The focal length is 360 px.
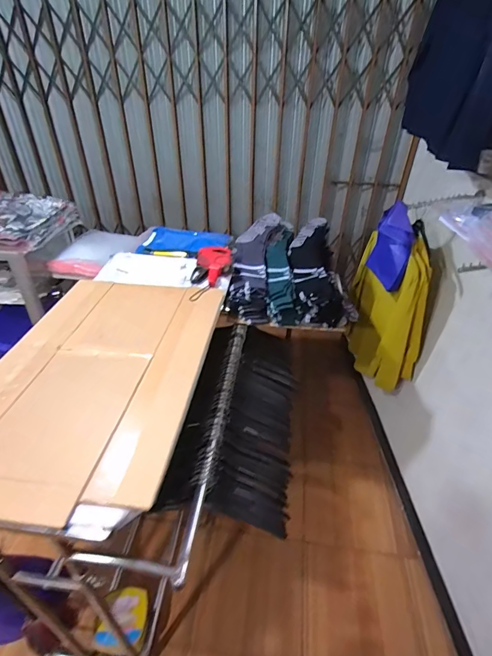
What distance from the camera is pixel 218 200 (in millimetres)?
2341

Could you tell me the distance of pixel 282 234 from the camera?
1.55 metres

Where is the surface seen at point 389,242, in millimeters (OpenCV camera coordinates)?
(585, -350, 1487)

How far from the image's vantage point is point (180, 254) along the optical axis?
1419mm

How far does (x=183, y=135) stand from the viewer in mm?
2160

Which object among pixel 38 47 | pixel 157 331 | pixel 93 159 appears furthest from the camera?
pixel 93 159

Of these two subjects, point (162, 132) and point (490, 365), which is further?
point (162, 132)

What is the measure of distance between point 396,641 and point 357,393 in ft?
3.44

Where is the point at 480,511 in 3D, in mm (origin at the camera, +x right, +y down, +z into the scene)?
(823, 643, 1281)

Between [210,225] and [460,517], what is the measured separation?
2.02m

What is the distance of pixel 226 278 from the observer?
1293 millimetres

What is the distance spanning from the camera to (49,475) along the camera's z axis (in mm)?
719

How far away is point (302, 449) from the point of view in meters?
1.79

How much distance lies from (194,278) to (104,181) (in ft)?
5.48

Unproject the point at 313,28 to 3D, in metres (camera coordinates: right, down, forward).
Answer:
(0.329, -1.468, 1.788)

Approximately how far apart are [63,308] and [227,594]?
1.18 metres

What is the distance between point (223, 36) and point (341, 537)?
243.1 cm

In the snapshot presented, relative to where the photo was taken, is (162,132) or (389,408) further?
(162,132)

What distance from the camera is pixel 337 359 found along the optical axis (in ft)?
7.37

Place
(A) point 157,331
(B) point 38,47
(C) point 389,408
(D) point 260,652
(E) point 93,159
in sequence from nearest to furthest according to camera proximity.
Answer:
1. (A) point 157,331
2. (D) point 260,652
3. (C) point 389,408
4. (B) point 38,47
5. (E) point 93,159

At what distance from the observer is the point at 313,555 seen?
1.44m

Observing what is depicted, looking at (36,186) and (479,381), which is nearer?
(479,381)

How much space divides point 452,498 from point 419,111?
56.65 inches
